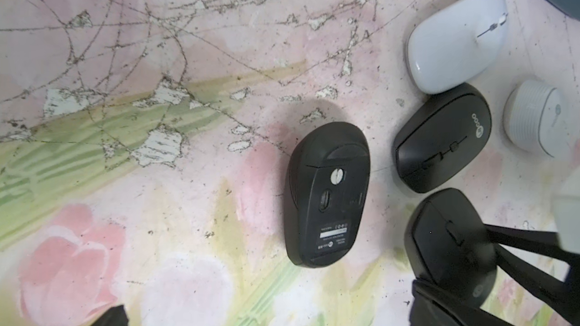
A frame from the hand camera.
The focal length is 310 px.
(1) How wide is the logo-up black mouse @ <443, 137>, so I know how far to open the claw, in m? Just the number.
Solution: 0.059
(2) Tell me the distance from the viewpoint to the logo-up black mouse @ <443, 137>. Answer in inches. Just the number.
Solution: 9.2
